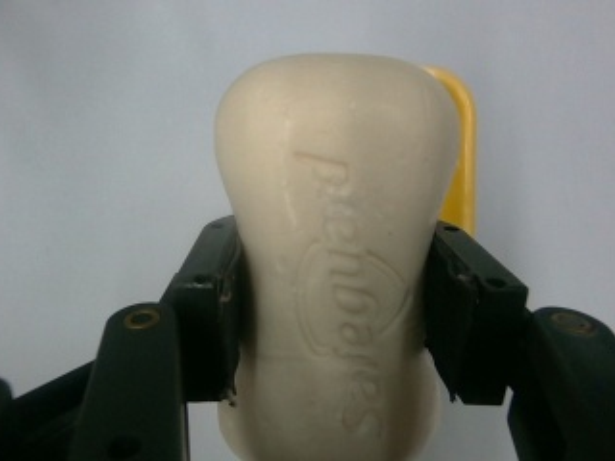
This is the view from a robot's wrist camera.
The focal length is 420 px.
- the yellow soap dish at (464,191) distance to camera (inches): 7.3
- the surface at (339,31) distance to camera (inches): 8.8
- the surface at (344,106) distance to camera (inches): 2.6
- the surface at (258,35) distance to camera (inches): 8.6
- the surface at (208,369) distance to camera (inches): 2.7
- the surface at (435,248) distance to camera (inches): 3.1
